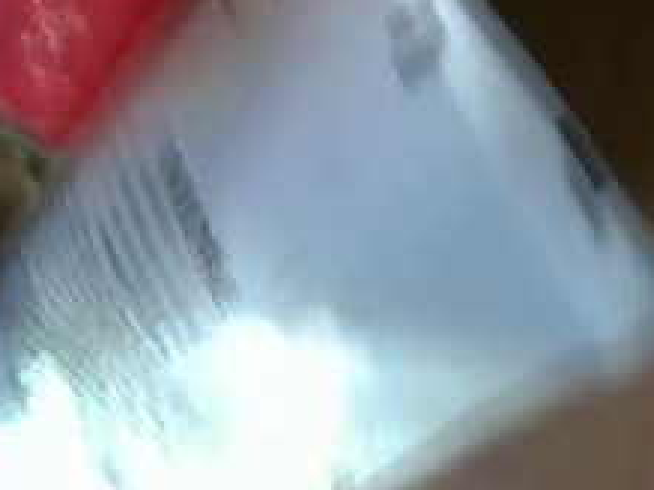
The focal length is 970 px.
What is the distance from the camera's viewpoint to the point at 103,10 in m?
0.11

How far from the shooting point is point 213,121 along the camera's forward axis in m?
0.11

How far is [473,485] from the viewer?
16.0 cm

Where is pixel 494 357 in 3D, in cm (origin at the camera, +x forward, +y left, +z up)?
(10.1, -1.7, -1.1)

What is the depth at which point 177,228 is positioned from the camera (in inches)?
4.38

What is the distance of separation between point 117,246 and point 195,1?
31 millimetres

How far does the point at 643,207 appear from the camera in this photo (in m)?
0.12

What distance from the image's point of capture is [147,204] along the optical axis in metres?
0.11

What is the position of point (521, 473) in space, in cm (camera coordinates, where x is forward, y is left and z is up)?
(15.3, -2.9, -3.4)

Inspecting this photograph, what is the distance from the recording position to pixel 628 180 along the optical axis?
0.12m

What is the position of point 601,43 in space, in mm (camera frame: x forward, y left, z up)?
(116, -33, 24)

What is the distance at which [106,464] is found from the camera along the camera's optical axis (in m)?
0.14

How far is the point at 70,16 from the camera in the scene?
0.11 metres
